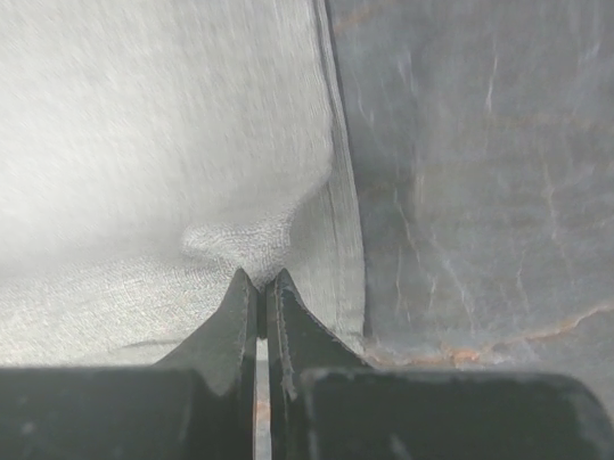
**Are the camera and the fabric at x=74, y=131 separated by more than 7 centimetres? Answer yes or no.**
yes

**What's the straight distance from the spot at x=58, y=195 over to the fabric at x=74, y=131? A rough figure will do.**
roughly 3 centimetres

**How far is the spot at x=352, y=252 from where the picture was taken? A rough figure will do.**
18 centimetres, roughly.

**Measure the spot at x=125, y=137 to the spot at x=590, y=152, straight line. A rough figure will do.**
approx 15 centimetres

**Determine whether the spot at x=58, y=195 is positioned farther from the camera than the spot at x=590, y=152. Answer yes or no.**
yes

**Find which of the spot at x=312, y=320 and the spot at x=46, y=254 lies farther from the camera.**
It's the spot at x=46, y=254.

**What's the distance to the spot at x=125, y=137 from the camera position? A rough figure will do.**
I'd say 17 centimetres.

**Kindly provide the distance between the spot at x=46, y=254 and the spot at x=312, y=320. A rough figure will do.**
approx 14 centimetres

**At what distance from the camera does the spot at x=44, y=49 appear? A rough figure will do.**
Its depth is about 17 centimetres.

